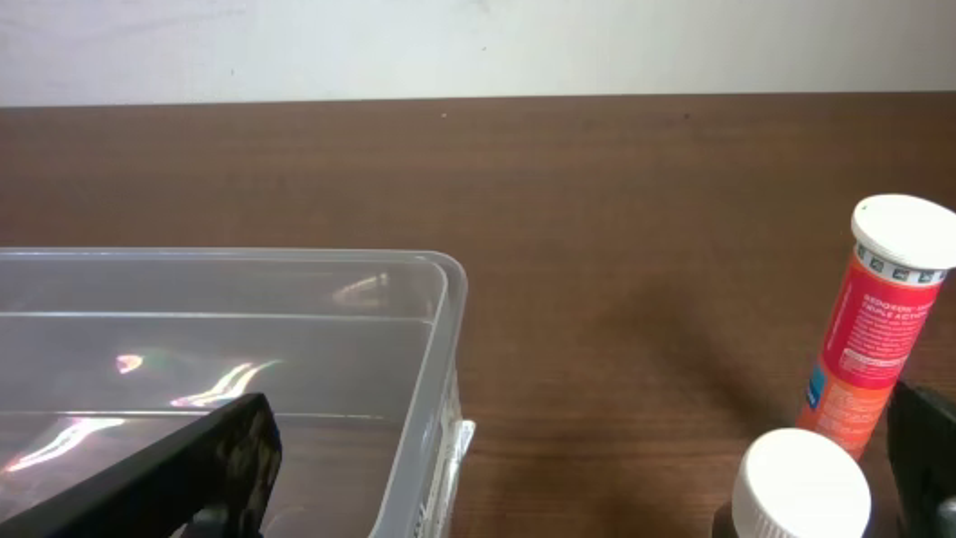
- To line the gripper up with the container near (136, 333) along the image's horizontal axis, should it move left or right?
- Left.
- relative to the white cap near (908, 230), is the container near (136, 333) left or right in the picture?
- Left.
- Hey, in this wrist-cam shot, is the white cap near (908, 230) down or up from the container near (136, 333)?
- Up.
